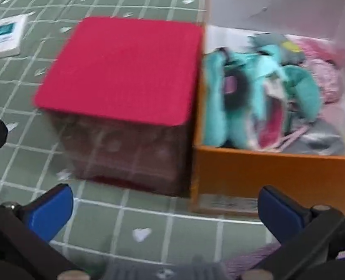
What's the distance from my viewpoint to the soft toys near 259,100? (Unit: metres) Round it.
Depth: 0.24 m.
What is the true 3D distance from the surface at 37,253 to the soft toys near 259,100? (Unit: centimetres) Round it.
It comes to 21 cm.
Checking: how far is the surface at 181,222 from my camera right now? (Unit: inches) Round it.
About 11 in from the camera.
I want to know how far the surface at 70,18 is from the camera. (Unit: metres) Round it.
Approximately 0.47 m.
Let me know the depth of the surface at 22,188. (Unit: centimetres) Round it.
Roughly 30 cm.
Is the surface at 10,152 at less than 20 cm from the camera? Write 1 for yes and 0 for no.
0
